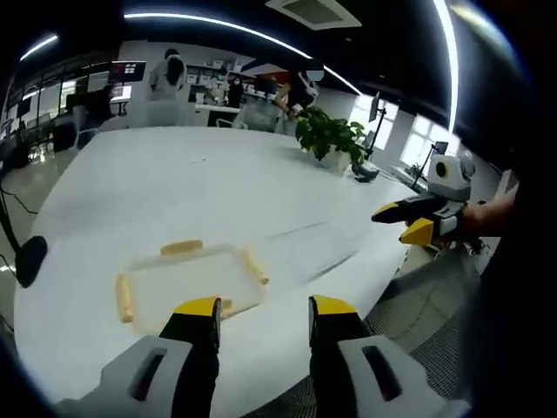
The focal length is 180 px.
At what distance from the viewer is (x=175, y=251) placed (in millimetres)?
216

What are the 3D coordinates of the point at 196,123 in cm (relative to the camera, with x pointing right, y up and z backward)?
(-121.7, 140.5, -253.0)

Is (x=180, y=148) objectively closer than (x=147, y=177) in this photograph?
No

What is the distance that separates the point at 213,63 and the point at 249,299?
6.015m

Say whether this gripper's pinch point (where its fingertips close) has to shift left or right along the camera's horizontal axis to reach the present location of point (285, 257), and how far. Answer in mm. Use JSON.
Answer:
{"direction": "right", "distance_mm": 25}

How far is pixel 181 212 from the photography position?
0.317 m

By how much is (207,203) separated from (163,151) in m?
0.372

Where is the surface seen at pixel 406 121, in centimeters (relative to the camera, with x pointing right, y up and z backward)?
(411.1, 273.8, -400.1)

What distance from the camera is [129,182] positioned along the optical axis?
344mm

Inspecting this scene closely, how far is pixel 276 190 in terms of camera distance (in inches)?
19.72

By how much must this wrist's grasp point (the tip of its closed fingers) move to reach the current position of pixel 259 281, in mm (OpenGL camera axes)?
(-15, -48, -121)

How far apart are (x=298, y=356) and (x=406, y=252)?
45.1 centimetres

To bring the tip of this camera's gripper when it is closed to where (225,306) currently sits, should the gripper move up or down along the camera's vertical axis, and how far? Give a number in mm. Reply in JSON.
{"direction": "down", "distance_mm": 65}

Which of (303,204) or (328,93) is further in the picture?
(328,93)

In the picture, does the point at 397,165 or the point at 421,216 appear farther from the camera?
the point at 397,165

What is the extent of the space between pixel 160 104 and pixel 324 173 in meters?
1.029

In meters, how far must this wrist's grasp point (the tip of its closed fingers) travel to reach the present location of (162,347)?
0.087

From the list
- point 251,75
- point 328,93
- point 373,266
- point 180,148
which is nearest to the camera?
point 373,266

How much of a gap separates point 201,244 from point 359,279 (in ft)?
0.912

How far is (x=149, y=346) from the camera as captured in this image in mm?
46

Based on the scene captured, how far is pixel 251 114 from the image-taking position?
2.546 m

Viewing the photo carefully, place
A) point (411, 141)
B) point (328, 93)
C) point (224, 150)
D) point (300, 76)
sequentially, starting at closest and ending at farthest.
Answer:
point (224, 150) → point (300, 76) → point (411, 141) → point (328, 93)

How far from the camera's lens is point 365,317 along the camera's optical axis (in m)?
0.229

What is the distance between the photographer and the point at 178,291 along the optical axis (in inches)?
7.61

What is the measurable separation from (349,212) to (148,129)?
1.074 meters

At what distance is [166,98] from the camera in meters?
1.744

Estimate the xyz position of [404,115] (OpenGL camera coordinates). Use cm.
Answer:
(406.0, 294.5, -399.9)
